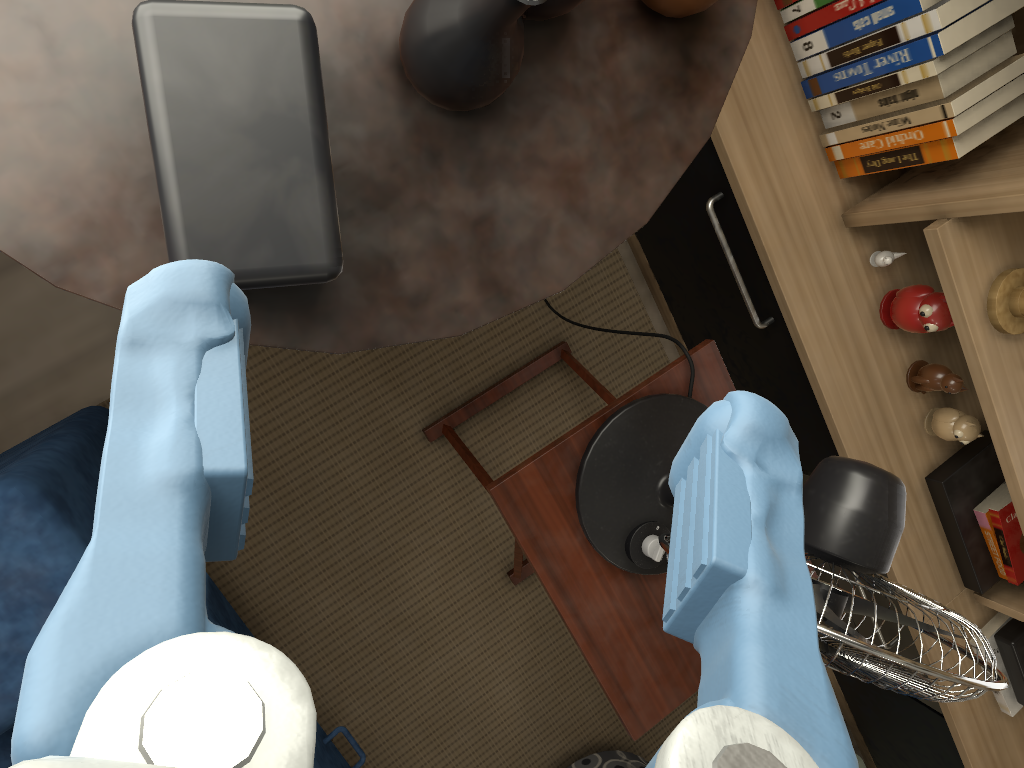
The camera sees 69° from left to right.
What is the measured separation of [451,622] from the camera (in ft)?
5.230

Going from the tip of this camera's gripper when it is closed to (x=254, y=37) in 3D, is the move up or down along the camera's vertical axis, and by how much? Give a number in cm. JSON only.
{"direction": "up", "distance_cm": 15.7}

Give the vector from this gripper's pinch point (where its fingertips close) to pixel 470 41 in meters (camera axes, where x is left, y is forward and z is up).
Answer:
(0.015, 0.248, 0.172)

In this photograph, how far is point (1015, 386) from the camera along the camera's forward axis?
1.156 m

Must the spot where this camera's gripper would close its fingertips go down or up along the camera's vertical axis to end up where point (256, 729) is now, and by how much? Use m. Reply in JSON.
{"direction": "down", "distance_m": 0.028}

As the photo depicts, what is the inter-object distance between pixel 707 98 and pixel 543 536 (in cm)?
67.3

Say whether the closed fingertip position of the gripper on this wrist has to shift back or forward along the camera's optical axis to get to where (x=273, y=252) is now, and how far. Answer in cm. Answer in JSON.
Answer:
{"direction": "forward", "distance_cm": 22.7}

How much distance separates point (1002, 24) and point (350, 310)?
1.056 metres

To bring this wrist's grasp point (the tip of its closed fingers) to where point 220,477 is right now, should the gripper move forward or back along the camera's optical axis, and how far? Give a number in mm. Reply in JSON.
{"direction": "back", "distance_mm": 41}

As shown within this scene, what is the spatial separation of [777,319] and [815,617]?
1.283 metres

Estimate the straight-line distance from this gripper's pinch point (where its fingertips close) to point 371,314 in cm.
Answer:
33.3

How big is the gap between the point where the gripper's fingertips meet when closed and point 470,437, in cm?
143.9

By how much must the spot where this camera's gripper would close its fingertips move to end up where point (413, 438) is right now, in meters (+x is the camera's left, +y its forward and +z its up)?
(0.196, 1.390, -0.112)

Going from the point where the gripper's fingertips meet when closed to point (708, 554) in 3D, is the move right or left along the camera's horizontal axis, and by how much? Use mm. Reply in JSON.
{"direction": "right", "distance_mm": 31}

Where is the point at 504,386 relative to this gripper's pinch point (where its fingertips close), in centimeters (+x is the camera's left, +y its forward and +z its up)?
(1.0, 142.1, -0.6)

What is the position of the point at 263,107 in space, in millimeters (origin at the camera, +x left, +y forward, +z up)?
(114, 340, 127)

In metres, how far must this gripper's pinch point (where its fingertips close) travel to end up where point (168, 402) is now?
0.050

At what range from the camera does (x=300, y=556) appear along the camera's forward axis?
1.463 metres

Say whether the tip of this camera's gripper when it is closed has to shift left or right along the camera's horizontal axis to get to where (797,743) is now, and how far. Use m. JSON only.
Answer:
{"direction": "right", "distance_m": 0.034}

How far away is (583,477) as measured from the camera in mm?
1025
